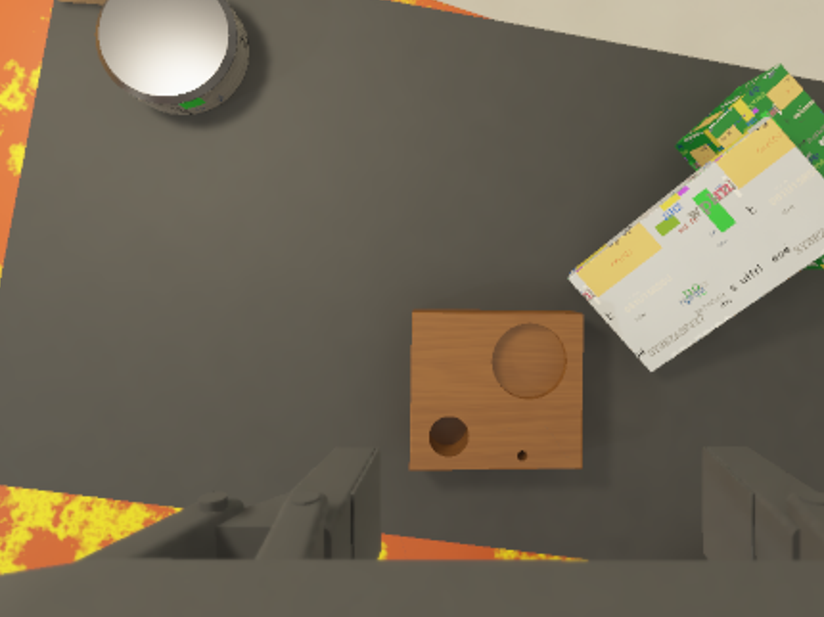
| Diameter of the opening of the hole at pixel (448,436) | 2.5cm |
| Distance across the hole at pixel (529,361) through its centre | 4.8cm |
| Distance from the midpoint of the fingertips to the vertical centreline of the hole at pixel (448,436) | 5.5cm |
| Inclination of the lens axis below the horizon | 86 degrees |
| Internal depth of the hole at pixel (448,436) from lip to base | 2.7cm |
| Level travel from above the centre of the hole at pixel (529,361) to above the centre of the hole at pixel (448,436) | 6.9cm |
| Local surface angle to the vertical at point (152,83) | 89 degrees |
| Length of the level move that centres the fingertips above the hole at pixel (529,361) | 4.2cm |
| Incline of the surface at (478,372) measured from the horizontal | 0 degrees |
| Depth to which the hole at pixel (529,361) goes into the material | 0.7cm |
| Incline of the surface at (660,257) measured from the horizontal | 24 degrees |
